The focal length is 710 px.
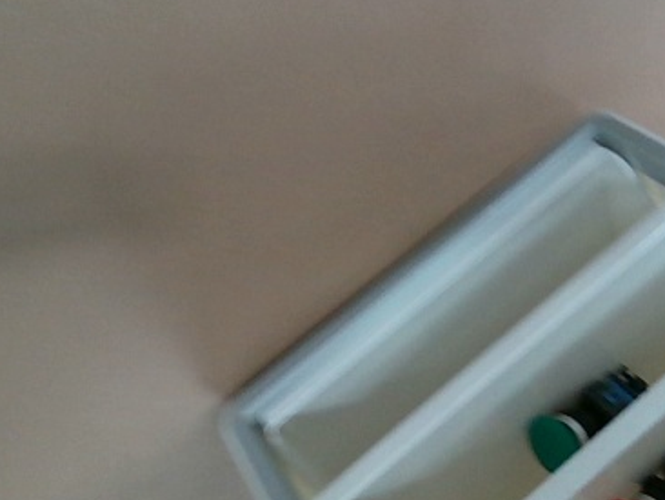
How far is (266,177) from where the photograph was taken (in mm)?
327

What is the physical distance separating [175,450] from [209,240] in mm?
142

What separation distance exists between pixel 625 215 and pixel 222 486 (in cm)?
29.4

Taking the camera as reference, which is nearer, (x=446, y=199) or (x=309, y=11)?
(x=309, y=11)

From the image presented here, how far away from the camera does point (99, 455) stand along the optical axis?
379mm

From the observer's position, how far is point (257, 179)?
32.6 centimetres

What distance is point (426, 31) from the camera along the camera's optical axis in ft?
1.060

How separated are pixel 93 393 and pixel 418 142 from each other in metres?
0.205

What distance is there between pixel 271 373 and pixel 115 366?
0.084 m

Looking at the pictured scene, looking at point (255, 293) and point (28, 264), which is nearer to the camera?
point (28, 264)

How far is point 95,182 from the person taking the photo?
289mm

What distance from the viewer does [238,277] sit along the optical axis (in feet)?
1.164

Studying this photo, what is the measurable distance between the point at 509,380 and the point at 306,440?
122 millimetres

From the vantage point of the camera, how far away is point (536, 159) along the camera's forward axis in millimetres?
391

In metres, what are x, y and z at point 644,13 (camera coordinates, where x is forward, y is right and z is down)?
(0.384, 0.175, -0.133)

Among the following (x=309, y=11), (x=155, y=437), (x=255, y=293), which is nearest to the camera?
(x=309, y=11)

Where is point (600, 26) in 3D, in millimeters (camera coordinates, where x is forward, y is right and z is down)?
(374, 145, -121)

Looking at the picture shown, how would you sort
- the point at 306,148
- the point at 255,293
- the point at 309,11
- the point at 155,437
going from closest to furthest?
the point at 309,11
the point at 306,148
the point at 255,293
the point at 155,437

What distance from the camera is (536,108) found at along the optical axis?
38.7 cm

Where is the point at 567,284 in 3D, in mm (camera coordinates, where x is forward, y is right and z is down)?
(335, 114, 17)

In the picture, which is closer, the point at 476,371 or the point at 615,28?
the point at 476,371

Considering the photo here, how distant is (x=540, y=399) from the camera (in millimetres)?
369

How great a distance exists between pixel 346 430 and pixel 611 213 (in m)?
0.192
